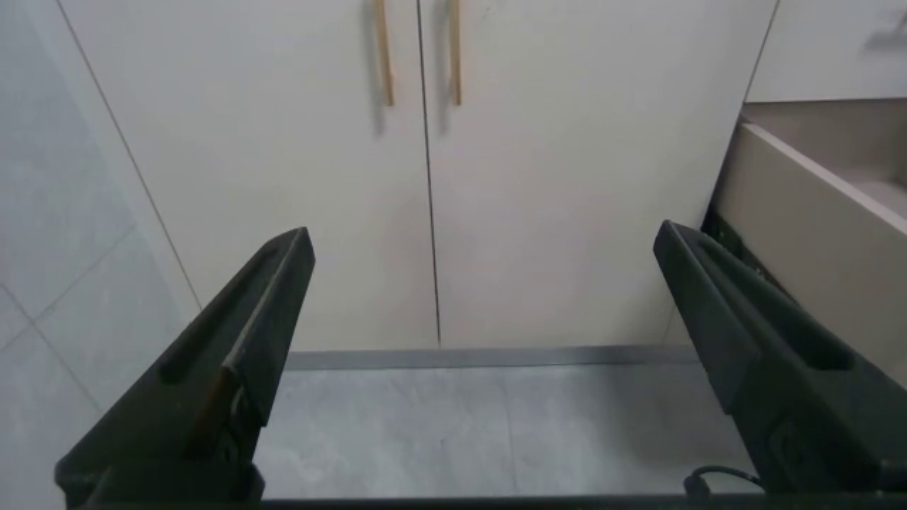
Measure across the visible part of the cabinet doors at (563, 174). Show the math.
Actual span ≈ 40.4 cm
Opposite edges: (431, 174), (716, 174)
Span in pixels = 716 - 431 = 285 px
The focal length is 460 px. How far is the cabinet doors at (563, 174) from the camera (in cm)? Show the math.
Depth = focal length × actual span / span in pixels = 460 × 40.4 / 285 = 65.2 cm
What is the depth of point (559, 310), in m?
0.809
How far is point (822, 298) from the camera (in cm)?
50.8
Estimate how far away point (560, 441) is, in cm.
83.1
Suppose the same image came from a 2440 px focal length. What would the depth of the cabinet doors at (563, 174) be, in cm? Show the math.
Depth = focal length × actual span / span in pixels = 2440 × 40.4 / 285 = 345.9 cm
